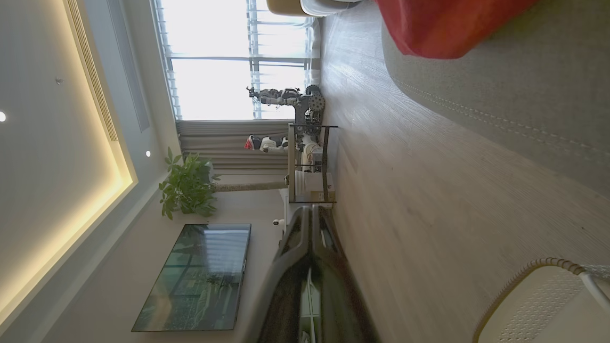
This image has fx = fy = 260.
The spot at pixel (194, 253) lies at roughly 8 ft from the camera.
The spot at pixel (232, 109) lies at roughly 13 ft from the camera.
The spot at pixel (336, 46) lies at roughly 8 ft from the camera.
